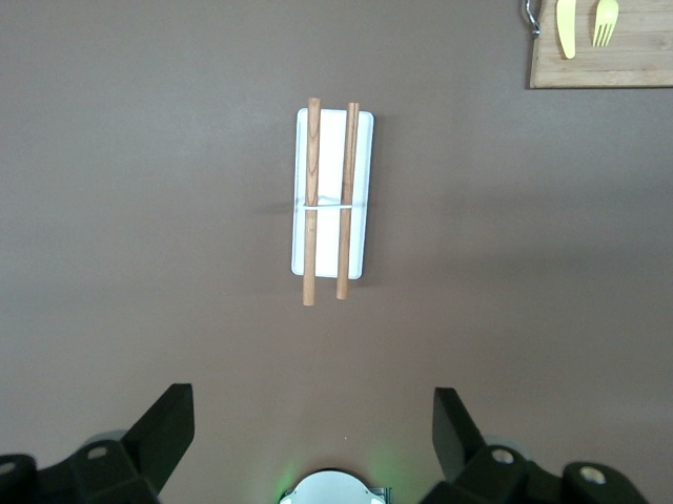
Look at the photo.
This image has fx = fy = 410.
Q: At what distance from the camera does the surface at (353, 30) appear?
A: 54 cm
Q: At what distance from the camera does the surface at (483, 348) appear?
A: 64 cm
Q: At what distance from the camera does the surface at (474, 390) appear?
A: 66 cm
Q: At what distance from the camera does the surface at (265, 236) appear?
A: 61 cm
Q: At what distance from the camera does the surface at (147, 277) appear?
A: 63 cm
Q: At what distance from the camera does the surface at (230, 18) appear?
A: 54 cm
